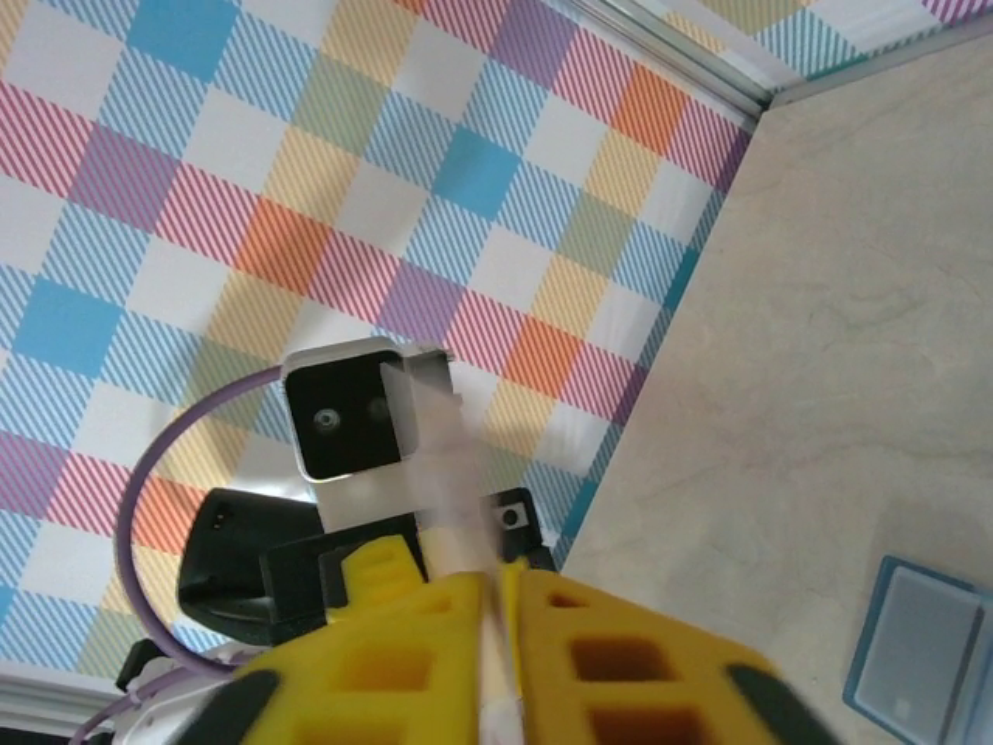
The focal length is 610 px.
| fingertips → the card holder at (923,652) | 41.3 cm |
